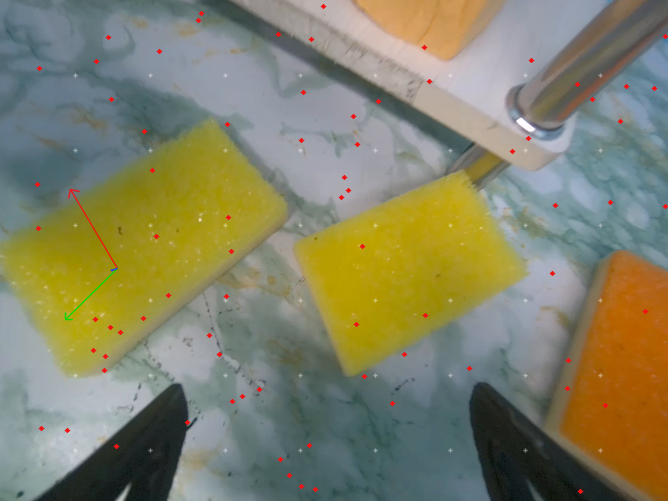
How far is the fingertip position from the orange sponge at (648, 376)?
approx. 0.172 metres
